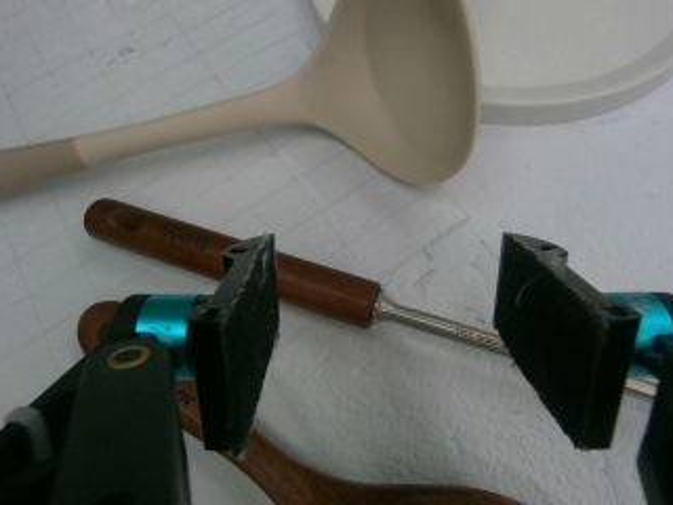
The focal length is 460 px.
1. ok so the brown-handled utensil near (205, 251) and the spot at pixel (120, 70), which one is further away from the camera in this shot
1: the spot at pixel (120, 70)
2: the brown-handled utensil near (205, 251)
1
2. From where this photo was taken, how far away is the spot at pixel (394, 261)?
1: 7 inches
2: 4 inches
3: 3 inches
1
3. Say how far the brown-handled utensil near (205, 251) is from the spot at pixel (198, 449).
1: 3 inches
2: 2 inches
1
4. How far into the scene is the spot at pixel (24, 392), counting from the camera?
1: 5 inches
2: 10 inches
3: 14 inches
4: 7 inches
4
